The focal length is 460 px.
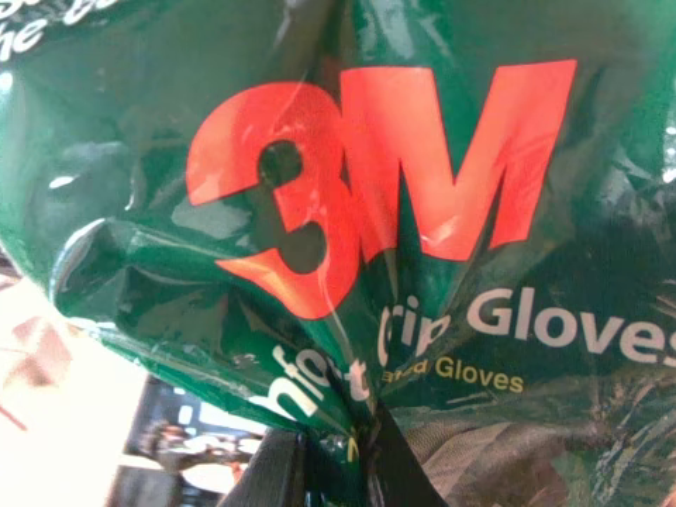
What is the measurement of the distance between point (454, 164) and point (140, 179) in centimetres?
5.3

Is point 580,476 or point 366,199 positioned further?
point 580,476

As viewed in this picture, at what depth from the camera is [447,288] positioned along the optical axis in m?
0.088

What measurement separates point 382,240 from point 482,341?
1.20 inches

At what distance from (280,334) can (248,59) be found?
4.4cm

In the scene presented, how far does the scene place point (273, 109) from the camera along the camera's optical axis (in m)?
0.069

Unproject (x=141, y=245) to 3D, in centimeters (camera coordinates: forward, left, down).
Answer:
(7.4, 3.2, -0.1)

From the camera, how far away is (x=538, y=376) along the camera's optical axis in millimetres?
96

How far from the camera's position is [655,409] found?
9.8 centimetres

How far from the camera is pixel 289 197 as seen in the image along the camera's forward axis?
0.073 m

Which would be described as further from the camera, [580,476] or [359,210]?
[580,476]

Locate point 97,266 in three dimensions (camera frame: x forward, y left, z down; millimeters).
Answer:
(74, 39, 2)

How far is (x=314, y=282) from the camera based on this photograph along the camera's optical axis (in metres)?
0.075

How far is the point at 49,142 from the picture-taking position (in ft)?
0.237

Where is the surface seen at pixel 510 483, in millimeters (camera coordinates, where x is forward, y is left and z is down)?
(100, -38, 51)

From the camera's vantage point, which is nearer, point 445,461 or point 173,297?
point 173,297

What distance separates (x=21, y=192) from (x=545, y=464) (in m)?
0.117

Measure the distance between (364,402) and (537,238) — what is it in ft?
0.146

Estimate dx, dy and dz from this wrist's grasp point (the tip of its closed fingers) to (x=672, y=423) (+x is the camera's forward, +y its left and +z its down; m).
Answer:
(0.003, -0.073, 0.002)

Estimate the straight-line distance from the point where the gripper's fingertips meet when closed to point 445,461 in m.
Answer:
0.025

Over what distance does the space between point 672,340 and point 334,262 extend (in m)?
0.071

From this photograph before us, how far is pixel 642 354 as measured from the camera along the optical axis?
0.093 metres

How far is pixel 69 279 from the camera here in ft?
0.240

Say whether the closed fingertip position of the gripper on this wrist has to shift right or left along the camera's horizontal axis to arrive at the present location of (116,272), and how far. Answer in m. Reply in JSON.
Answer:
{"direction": "left", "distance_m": 0.036}
